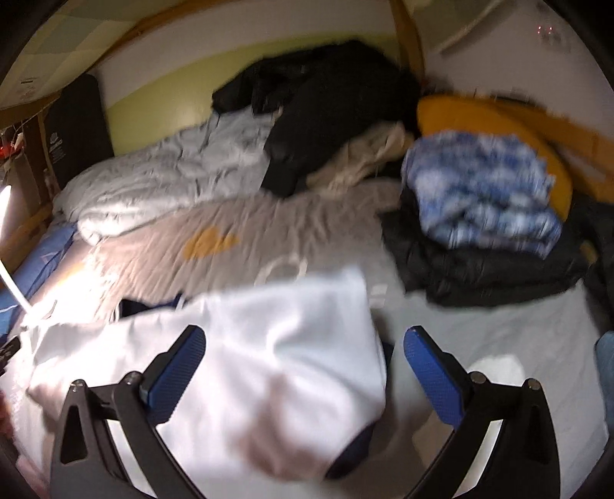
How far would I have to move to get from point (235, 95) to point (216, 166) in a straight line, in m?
Around 0.272m, point to point.
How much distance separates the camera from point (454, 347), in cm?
That's 18.3cm.
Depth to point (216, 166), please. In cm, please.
It's roughly 71.6cm from the lens.
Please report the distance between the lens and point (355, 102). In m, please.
0.517m from the camera.
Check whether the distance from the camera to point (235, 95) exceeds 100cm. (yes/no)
No
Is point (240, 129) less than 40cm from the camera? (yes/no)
No
